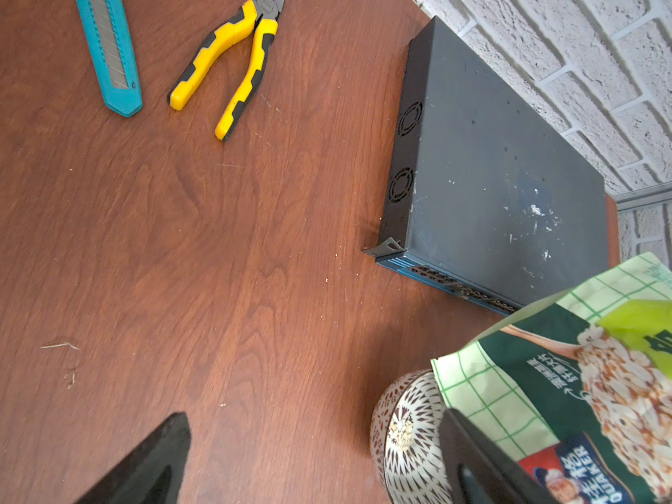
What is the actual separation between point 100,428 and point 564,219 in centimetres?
57.0

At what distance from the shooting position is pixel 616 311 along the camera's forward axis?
20.9cm

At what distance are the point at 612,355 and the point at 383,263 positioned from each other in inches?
6.87

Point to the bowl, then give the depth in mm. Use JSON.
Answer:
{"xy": [403, 436], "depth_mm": 223}

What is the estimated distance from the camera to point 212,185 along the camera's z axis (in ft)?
0.75

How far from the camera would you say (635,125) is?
0.55 meters

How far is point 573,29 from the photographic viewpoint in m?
0.44

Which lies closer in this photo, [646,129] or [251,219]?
[251,219]

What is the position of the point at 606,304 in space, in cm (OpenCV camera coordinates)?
(19.3, 3.6, 21.6)

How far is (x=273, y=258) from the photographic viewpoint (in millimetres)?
246

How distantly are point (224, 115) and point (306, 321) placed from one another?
178mm

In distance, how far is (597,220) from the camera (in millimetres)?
493

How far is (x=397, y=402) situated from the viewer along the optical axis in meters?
0.22

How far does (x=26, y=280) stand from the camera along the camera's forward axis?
0.16 metres

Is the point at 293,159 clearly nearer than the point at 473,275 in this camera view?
Yes

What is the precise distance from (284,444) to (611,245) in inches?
30.00

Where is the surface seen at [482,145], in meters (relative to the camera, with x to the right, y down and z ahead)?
(0.175, -0.120, 0.357)
